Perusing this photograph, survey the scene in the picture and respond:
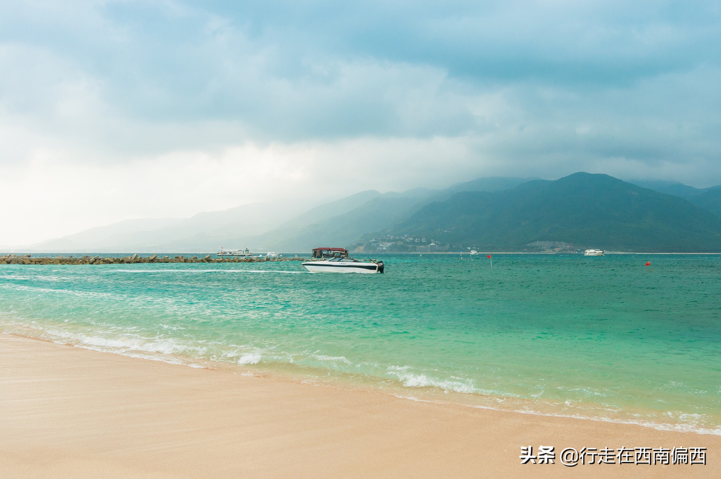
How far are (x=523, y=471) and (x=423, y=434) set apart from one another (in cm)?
140

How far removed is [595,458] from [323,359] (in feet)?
21.8

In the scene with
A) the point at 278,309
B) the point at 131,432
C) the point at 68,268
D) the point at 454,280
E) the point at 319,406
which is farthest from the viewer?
the point at 68,268

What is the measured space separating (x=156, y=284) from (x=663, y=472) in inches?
1545

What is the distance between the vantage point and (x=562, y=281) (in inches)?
1772

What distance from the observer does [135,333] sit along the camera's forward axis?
13.4m

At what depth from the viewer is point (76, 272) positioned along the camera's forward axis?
188 feet

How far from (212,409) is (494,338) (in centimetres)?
1029

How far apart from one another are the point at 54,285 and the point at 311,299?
25.7 m

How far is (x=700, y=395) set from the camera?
7766 mm

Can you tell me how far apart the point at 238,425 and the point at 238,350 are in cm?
584

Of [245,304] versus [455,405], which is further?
[245,304]

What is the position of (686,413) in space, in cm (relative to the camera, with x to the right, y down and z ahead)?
(590, 315, 675)

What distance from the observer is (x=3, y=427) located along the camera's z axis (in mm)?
5074

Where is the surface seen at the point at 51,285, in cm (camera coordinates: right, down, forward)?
(-2834, 421, 3422)

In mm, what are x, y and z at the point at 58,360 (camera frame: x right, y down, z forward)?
(-7626, 3041, 9414)

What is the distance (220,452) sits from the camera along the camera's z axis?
4543mm

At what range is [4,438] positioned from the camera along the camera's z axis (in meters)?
4.71

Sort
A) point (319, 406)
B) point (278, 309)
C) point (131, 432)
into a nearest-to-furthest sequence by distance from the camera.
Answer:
point (131, 432)
point (319, 406)
point (278, 309)

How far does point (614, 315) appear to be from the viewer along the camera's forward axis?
19.6 m

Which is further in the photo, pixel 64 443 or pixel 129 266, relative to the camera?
pixel 129 266

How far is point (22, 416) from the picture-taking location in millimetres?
5570

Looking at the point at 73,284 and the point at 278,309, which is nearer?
the point at 278,309
